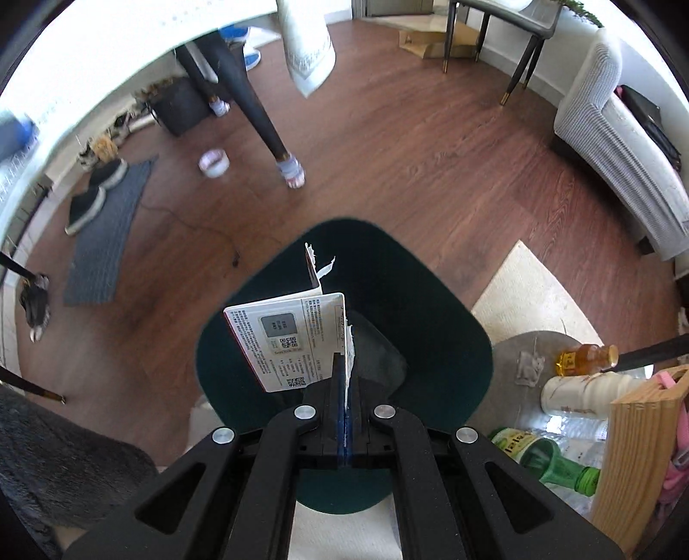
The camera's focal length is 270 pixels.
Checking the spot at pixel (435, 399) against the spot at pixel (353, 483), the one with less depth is the spot at pixel (353, 483).
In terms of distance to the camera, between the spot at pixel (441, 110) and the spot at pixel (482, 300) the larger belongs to the spot at pixel (441, 110).
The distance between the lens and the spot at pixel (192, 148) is 0.690 m.
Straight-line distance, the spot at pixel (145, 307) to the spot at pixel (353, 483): 0.618 m.
